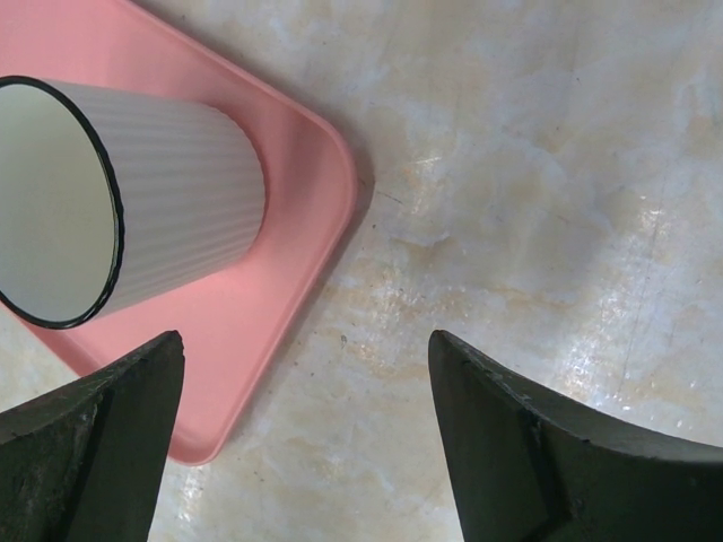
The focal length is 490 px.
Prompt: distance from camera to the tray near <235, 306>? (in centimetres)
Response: 25.8 cm.

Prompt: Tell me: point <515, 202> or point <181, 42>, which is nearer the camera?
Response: Point <515, 202>.

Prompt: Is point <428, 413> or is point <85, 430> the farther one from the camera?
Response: Point <428, 413>.

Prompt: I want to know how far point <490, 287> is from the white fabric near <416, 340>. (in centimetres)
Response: I can't tell, because I don't see any white fabric.

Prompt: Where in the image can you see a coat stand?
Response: I can't see the coat stand here.

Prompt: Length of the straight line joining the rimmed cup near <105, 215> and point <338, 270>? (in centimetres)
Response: 11.2 cm.

